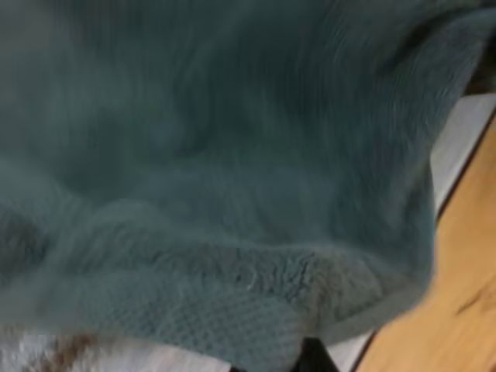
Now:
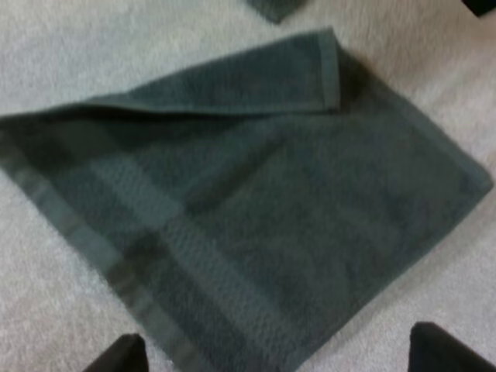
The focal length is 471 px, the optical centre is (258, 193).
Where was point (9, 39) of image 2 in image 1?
out of view
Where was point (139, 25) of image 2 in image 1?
out of view
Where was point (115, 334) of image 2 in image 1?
out of view
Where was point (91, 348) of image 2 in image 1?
out of view
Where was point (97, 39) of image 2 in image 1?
out of view
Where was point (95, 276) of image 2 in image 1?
out of view
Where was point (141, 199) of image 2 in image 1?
out of view
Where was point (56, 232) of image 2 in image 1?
out of view
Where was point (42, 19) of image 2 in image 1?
out of view
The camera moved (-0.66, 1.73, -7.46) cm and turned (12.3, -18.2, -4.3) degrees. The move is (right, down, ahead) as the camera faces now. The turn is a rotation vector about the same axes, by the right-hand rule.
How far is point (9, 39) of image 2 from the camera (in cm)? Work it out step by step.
In image 1: out of view, so can't triangulate
Depth ≈ 37.5 cm
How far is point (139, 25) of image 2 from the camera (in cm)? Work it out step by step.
In image 1: out of view, so can't triangulate
Depth ≈ 40.2 cm
